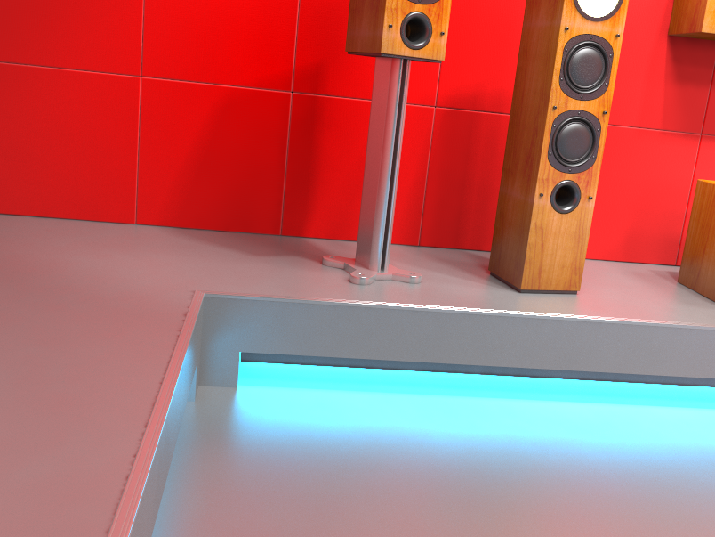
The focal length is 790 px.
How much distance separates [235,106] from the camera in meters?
2.68

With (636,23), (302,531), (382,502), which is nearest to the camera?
(302,531)

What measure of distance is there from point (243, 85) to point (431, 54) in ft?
2.50

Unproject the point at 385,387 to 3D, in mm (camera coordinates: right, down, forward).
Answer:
(78, 330, 2185)

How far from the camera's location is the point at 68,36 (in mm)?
2570

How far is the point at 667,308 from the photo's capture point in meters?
2.34

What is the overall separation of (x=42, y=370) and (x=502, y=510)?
0.94 meters

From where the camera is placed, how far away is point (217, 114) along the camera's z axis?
105 inches

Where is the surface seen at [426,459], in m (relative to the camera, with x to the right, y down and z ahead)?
(0.16, 0.43, 1.79)

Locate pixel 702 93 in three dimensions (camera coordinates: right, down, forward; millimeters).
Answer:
(1249, -632, 2826)

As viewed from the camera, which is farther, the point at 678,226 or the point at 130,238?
the point at 678,226

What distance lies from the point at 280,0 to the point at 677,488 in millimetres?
1886

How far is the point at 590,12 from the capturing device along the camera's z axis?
7.15 ft

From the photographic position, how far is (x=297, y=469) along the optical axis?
5.55 feet

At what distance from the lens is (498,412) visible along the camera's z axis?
2.09m

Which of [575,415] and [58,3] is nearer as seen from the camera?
[575,415]

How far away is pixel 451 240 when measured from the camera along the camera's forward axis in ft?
9.41

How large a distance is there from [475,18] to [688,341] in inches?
50.4

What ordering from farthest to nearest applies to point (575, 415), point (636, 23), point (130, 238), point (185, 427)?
1. point (636, 23)
2. point (130, 238)
3. point (575, 415)
4. point (185, 427)

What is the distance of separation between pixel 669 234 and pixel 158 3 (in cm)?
200

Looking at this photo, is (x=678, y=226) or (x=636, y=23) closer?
(x=636, y=23)

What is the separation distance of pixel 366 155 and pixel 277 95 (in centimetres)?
51

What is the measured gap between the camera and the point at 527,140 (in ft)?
7.60
